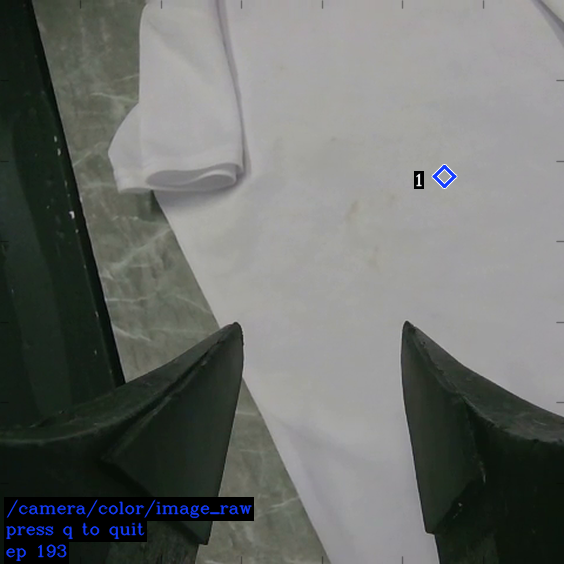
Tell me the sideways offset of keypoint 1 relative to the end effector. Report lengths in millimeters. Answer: 74 mm right
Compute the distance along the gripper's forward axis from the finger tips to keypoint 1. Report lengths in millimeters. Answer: approximately 161 mm
